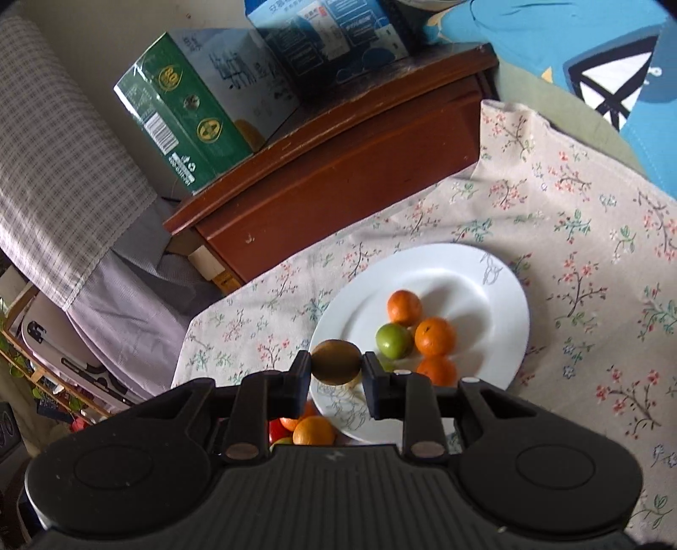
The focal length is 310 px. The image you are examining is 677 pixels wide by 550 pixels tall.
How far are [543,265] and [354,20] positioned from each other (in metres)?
0.477

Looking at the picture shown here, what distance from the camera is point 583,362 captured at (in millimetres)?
167

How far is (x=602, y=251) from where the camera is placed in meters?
0.205

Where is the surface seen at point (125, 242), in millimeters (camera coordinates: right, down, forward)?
(-427, -87, 543)

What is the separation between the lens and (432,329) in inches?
9.11

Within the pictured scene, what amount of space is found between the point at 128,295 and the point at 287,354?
43.4 cm

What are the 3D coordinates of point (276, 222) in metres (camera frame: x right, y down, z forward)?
(-0.078, -0.086, 0.423)

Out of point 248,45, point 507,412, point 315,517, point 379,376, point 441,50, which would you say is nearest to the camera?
point 315,517

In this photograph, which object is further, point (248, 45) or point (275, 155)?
point (248, 45)

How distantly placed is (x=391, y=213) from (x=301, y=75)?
353 mm

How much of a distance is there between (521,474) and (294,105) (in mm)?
619

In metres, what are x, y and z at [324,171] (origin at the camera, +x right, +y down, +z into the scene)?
(-0.011, -0.141, 0.375)

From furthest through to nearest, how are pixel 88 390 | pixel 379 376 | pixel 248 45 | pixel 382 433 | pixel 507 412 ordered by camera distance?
pixel 88 390, pixel 248 45, pixel 382 433, pixel 379 376, pixel 507 412

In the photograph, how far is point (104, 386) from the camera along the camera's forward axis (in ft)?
2.270

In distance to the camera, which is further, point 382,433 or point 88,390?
point 88,390

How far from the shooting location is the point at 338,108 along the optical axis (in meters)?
0.310

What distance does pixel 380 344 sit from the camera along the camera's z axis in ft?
0.840

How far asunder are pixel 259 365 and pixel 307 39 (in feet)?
1.799

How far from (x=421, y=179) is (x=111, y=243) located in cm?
58.5

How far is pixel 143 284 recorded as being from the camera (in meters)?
0.560

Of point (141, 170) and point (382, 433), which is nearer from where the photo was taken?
point (382, 433)

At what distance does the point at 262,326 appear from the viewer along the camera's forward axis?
16.02 inches

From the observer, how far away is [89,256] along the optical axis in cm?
49.6
